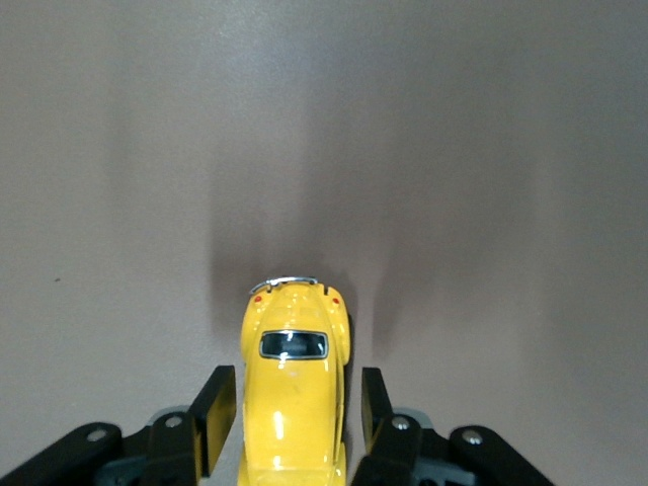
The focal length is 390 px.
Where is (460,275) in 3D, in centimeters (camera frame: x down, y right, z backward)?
(1.5, 6.2, -18.2)

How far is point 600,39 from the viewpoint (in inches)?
6.95

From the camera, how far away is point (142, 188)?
0.576 ft

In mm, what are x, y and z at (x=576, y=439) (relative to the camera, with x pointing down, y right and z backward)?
(95, 121, -188)

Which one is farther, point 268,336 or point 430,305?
point 430,305

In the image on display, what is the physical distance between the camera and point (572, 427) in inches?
7.39

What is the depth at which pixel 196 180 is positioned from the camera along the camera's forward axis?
0.176 meters

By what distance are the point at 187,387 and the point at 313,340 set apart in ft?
0.229

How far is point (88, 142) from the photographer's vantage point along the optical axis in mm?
173

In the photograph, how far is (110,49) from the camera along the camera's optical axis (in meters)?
0.171

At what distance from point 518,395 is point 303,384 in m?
0.107

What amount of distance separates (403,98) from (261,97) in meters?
0.064

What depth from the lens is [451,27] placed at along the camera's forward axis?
17.5 centimetres

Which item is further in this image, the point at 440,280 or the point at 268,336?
the point at 440,280

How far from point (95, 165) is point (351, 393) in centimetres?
15.7

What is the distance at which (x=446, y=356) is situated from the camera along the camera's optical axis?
0.604 ft

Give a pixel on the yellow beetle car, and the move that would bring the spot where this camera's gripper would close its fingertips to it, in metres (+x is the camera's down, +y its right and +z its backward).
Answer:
(292, 389), offset (-0.002, -0.003, 0.007)
